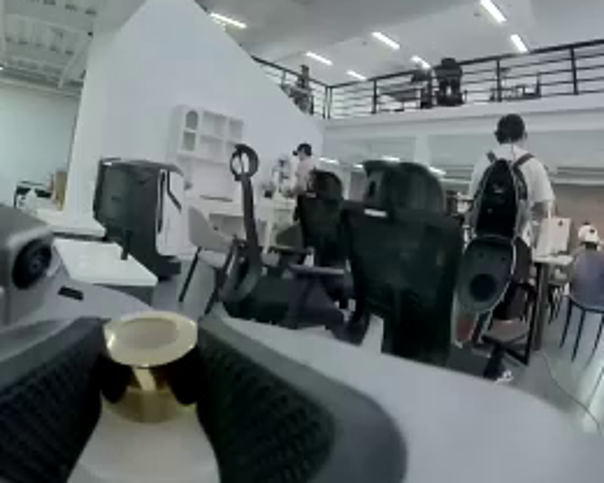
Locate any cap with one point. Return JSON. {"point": [152, 358]}
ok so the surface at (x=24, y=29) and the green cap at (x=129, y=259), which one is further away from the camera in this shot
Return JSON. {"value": null}
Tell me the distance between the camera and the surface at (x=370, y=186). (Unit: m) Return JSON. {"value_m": 1.19}
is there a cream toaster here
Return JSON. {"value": false}
